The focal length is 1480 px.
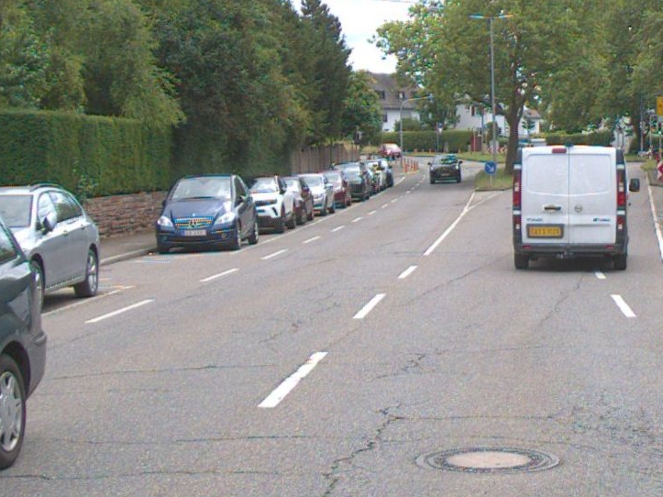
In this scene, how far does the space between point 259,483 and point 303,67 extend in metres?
61.9

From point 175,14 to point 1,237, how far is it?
1409 inches

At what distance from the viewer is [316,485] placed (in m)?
7.03

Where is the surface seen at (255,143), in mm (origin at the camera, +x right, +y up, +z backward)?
(-2704, 3601, -53939)

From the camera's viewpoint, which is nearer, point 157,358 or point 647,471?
point 647,471

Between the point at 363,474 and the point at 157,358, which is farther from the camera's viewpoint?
the point at 157,358

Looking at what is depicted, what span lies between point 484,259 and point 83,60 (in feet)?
53.2

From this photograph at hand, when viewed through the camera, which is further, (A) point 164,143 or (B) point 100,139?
(A) point 164,143

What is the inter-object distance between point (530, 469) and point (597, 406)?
89.8 inches

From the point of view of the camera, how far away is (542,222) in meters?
22.8

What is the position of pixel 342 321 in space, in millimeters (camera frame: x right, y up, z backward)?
(116, -691, -14958)

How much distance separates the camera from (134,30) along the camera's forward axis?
40.2 meters

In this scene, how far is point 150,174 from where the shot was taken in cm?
4060

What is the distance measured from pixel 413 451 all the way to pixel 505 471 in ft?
2.57

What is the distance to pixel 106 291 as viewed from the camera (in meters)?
20.6

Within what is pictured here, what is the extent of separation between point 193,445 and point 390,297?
387 inches

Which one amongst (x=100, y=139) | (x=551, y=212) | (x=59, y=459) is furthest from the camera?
(x=100, y=139)

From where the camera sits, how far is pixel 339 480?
23.4ft

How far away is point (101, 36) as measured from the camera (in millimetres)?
40130

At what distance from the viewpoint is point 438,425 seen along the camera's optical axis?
896 centimetres

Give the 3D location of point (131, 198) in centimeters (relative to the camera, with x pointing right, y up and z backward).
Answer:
(-500, 121, -3822)

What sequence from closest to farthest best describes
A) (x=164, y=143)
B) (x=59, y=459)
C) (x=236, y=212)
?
(x=59, y=459) → (x=236, y=212) → (x=164, y=143)

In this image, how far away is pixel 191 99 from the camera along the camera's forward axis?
42.7m
